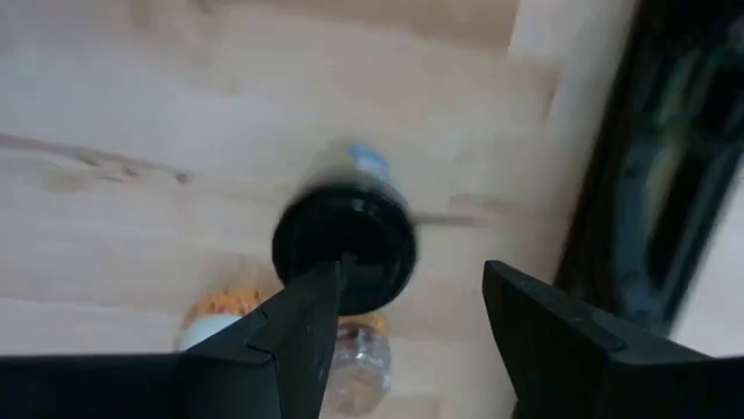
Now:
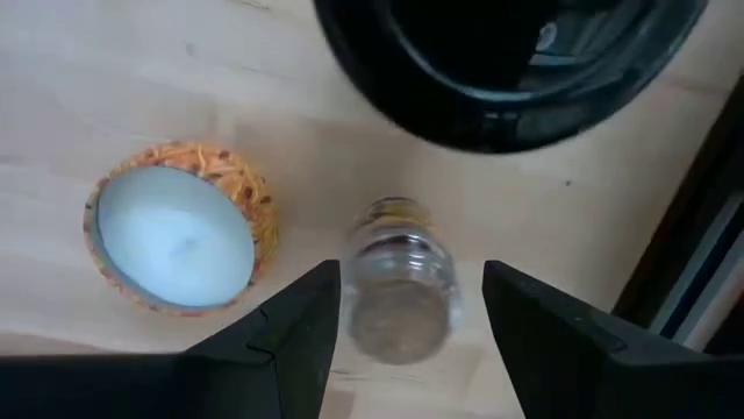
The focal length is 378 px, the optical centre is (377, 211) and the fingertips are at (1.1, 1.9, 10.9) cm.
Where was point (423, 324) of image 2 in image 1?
[367, 389]
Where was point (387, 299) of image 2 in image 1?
[345, 375]
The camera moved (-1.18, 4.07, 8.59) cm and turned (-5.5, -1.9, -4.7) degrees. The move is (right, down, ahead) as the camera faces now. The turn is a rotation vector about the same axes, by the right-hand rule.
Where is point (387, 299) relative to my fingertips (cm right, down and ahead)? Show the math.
In image 1: (345, 375)
Lens distortion: too large to triangulate
Depth by eye: about 10.6 cm
Right of the camera = (x - centre x) * depth / focal length = (387 - 377) * 10.6 / 378 = 0.3 cm
Down from the camera = (y - centre y) * depth / focal length = (299 - 211) * 10.6 / 378 = 2.5 cm
From the fingertips = (right, down, depth) - fingertips = (0.3, 2.5, 10.6) - (1.1, 1.9, 10.9) = (-0.8, 0.6, -0.3) cm
Between the fingers? yes
